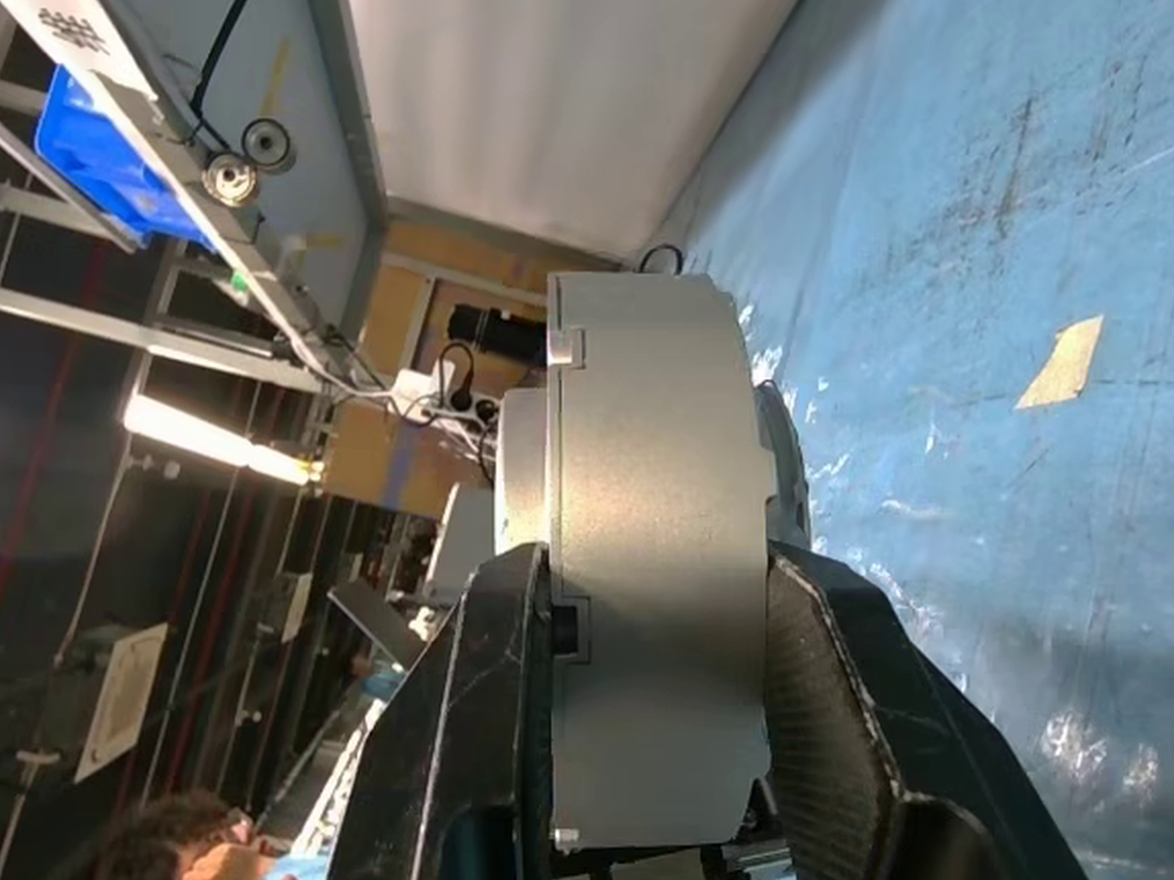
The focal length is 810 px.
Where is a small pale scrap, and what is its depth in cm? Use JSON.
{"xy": [1062, 376], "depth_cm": 23.3}
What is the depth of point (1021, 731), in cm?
21.2
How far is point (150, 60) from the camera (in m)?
0.408
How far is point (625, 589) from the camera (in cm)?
9.1
